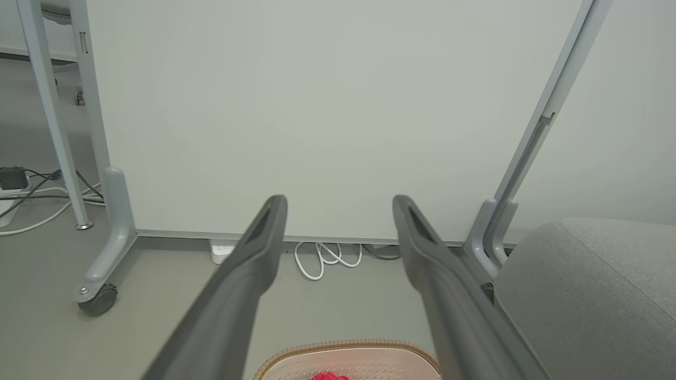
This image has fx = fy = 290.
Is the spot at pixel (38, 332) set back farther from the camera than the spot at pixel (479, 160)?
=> nope
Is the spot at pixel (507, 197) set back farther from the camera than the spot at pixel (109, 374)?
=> yep
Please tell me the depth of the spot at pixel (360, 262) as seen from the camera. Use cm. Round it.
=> 84
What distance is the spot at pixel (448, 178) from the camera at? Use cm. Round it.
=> 75
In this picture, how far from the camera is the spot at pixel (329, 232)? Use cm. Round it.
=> 79
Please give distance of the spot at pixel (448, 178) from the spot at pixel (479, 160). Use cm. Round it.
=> 9
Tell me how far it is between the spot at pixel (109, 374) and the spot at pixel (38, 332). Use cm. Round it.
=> 18
